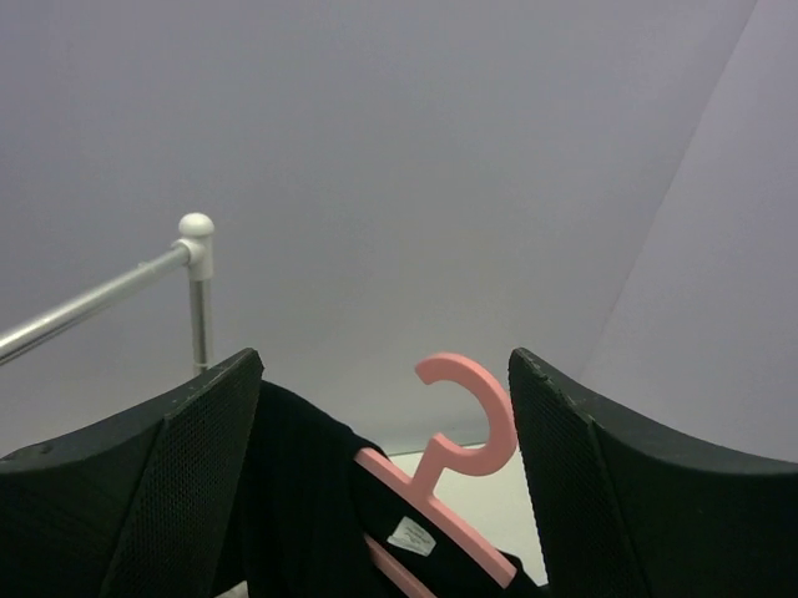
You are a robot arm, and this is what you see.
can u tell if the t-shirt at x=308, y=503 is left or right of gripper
left
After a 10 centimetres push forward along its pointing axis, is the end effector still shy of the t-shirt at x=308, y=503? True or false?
false
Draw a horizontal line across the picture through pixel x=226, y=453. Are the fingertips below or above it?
above
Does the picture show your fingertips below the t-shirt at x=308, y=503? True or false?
false
